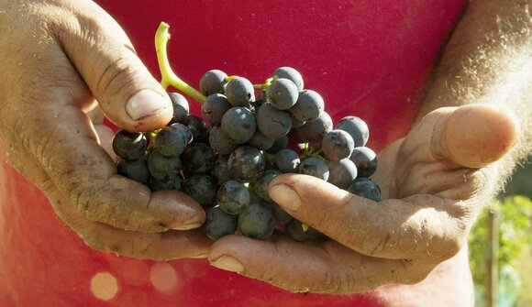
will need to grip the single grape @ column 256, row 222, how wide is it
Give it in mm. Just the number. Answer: 15
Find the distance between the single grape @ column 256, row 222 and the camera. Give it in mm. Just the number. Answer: 402
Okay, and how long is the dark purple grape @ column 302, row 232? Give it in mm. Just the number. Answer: 17
